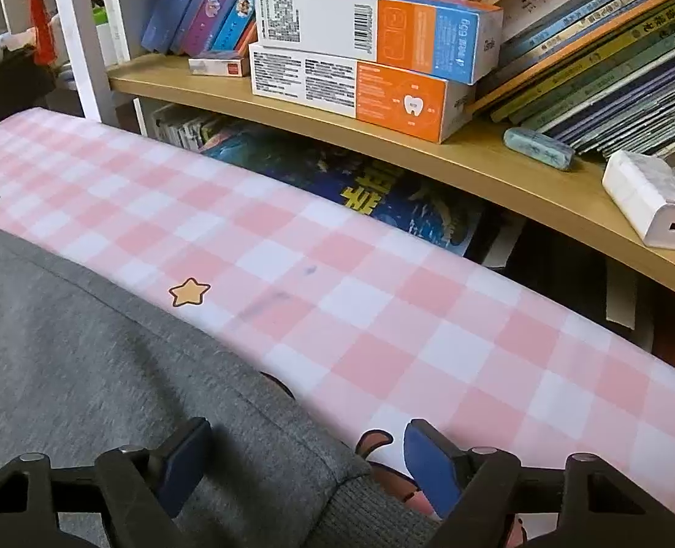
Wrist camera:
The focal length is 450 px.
* **point (x=215, y=292) camera range (cm):** 21.6
* **viewer distance to point (x=515, y=322) (cm):** 20.3
* **table pixel:** (x=383, y=311)
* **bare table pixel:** can't see any bare table
